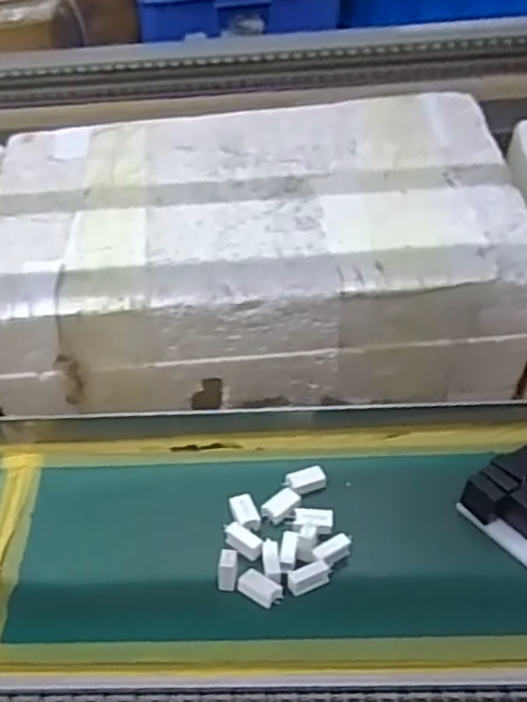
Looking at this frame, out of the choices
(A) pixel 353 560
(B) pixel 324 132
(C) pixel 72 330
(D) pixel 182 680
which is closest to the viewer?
(D) pixel 182 680

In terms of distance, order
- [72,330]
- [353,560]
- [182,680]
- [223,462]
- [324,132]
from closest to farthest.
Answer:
[182,680] → [353,560] → [223,462] → [72,330] → [324,132]

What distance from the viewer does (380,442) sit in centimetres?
53.3

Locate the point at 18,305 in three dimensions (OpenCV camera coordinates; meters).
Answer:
(-0.193, -0.033, 0.571)

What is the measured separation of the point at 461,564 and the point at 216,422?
21.3 centimetres

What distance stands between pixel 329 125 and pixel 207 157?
0.393 feet

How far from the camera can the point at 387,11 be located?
196.1 centimetres

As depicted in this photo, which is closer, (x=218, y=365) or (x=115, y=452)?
(x=115, y=452)

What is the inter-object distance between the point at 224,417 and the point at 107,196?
0.822 feet

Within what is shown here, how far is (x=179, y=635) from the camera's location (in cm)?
41.2

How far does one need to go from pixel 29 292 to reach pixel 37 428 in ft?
0.372

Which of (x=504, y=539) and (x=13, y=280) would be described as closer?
(x=504, y=539)

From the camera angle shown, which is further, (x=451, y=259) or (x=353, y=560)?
(x=451, y=259)

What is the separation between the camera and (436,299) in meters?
0.595

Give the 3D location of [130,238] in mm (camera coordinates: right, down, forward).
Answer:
(-114, -90, 633)

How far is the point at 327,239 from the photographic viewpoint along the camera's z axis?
621 mm

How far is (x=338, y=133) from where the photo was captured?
2.422 feet

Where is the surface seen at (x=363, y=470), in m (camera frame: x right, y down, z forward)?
(0.072, 0.087, 0.512)

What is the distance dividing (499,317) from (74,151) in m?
0.436

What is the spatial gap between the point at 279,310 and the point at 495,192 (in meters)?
0.221

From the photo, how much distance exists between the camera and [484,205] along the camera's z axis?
650 millimetres

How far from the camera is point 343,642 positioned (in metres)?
0.394

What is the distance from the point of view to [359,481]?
1.652ft
